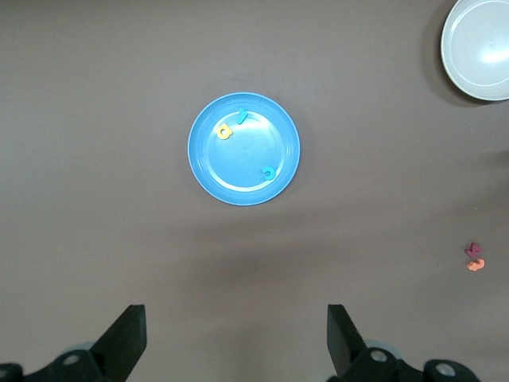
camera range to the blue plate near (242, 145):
557 mm
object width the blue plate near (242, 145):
196 mm
